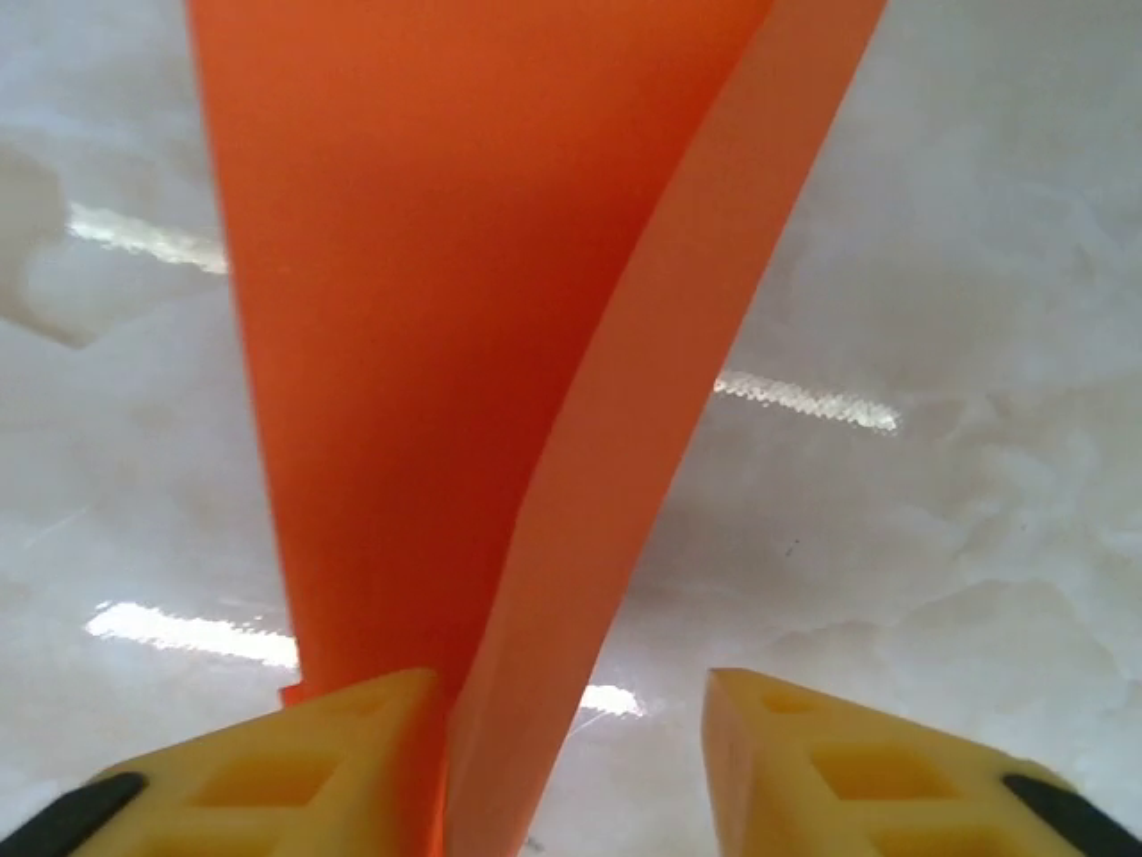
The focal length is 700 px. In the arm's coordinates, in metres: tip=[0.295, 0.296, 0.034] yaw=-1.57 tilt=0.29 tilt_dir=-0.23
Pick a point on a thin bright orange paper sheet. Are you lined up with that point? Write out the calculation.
Thin bright orange paper sheet: at (505, 213)
Spot straight below the gripper: (567, 638)
Offset right in the picture ≈ -0.009 m
Offset up in the picture ≈ 0.065 m
Picture right, in the arm's axes = (cos(yaw), sin(yaw)) = (cos(-1.57), sin(-1.57)) = (0.001, -1.000)
Picture up, in the arm's axes = (-sin(yaw), cos(yaw)) = (1.000, 0.001)
Move = offset right × picture right + offset up × picture up = -0.009 × (0.001, -1.000) + 0.065 × (1.000, 0.001) = (0.065, 0.009) m
New position = tip + move = (0.295, 0.296) + (0.065, 0.009) = (0.360, 0.305) m
Length of the move = √(0.065² + 0.009²) = 0.066 m
Lined up (within 0.02 m)? 0.066 ≥ 0.02, so no
